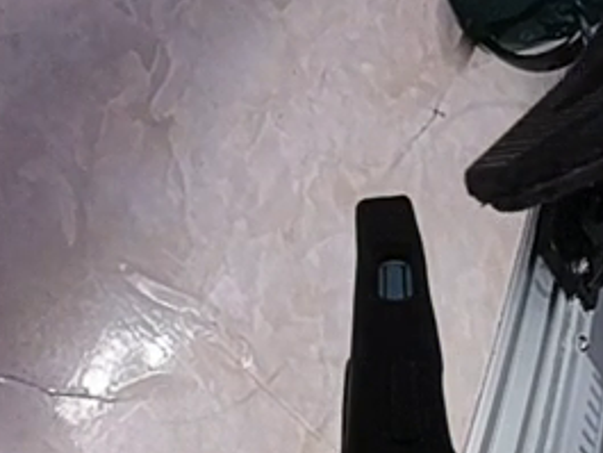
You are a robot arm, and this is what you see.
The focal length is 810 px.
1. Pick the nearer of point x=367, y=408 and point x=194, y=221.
point x=367, y=408
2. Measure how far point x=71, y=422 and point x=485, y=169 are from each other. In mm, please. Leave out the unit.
156
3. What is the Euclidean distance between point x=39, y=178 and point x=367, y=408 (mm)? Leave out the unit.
160
